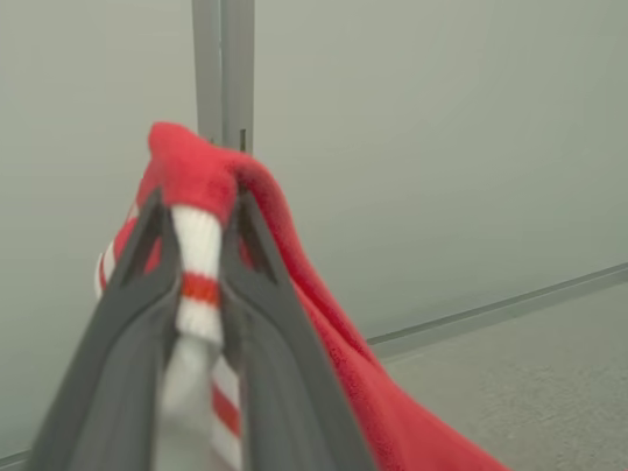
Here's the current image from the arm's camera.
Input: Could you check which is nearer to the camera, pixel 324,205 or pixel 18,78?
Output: Pixel 18,78 is closer.
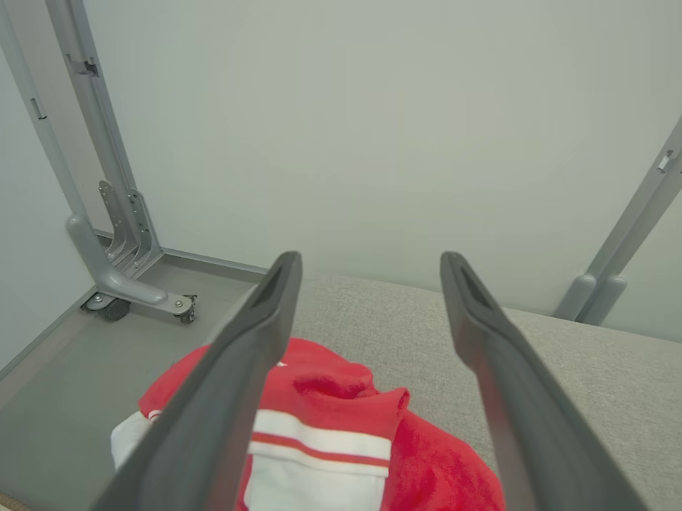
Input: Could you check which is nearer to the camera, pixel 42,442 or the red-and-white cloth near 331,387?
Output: The red-and-white cloth near 331,387 is closer.
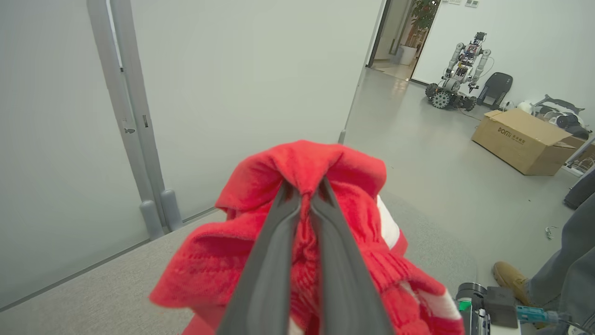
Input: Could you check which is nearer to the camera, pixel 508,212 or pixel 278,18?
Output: Pixel 278,18 is closer.
